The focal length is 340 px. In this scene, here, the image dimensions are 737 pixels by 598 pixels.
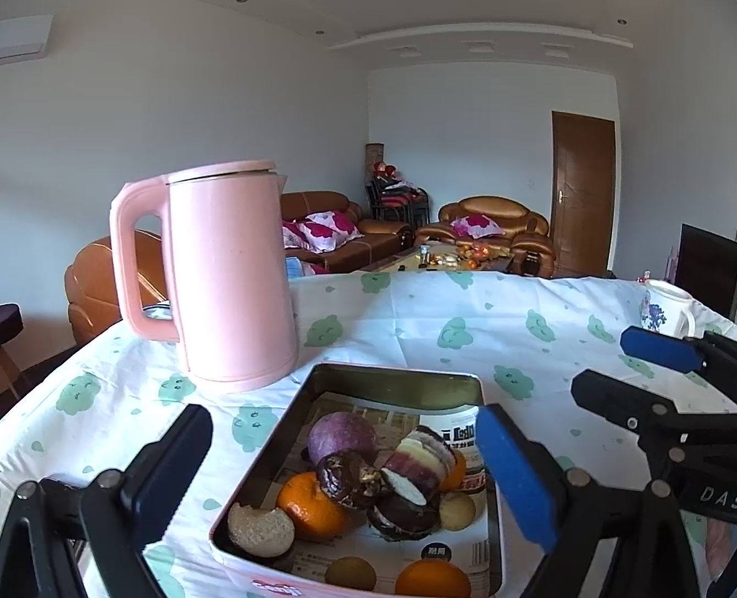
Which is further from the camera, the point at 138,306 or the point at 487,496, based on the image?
the point at 138,306

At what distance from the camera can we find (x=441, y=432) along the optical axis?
0.270m

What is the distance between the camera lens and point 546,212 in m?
3.793

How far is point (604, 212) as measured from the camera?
3.432 m

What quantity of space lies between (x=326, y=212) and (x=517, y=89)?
3041 mm

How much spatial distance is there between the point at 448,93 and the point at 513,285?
14.534 ft

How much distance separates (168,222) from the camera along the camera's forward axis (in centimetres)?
27.2

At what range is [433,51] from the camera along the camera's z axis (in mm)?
3423

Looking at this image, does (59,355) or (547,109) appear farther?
(547,109)

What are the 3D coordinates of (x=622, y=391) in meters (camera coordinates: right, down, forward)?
(0.111, 0.038, 0.110)

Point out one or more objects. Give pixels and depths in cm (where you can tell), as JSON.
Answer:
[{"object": "kiwi", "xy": [350, 574], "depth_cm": 13.3}, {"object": "round purple fruit", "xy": [342, 431], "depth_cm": 20.8}, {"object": "white flowered mug", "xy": [665, 312]}, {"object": "pink tin", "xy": [396, 373], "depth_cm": 29.1}, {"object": "tall pink kettle", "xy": [231, 279], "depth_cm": 29.7}]

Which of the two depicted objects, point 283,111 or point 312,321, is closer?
point 312,321

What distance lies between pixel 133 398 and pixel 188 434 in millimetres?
289

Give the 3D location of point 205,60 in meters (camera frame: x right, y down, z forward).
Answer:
(-1.325, -2.067, 2.080)

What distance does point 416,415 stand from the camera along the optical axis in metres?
0.294

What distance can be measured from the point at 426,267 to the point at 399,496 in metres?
1.918

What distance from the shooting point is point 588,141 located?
3.254 meters

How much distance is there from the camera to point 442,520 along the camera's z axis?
17.1 cm
